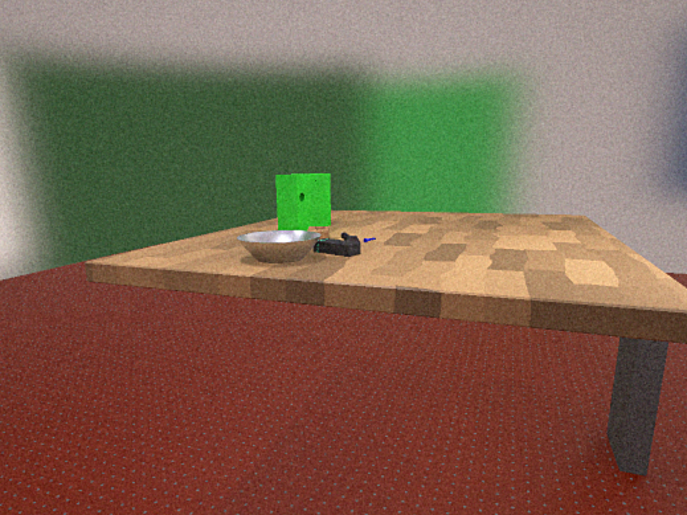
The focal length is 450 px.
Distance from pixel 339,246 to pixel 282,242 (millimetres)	100
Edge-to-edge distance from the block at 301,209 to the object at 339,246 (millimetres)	189
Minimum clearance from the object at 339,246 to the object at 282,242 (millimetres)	13
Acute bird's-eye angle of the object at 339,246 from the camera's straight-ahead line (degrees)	50
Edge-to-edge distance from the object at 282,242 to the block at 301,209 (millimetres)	191
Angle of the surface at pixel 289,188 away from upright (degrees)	0
